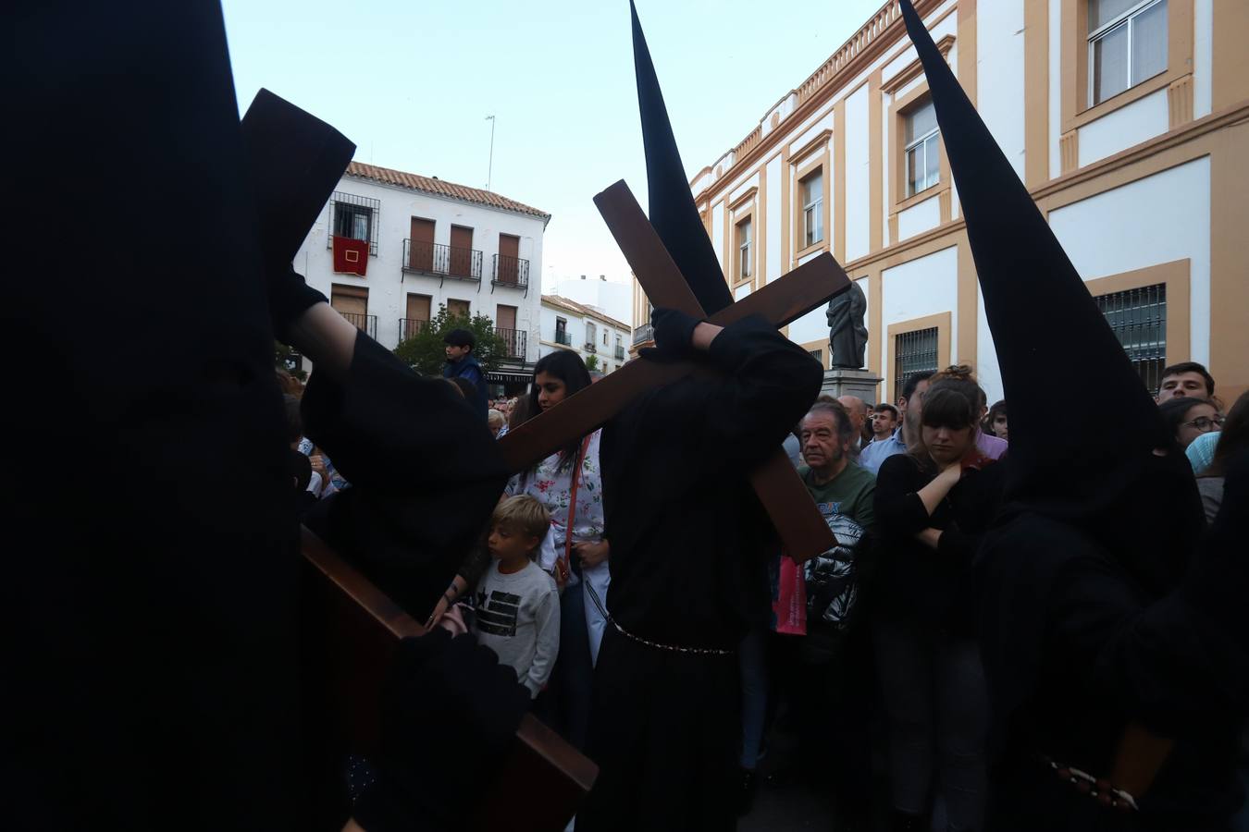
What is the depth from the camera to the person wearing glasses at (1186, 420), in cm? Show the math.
Opposite edges: (1168, 429), (1214, 404)
True size across the line of sight ≈ 23.8 cm
Apparent size = √((1214 - 1168)² + (429 - 404)²) = 52 px
Focal length ≈ 710 px
Depth = focal length · true size / apparent size = 710 · 23.8 / 52 = 325.0 cm
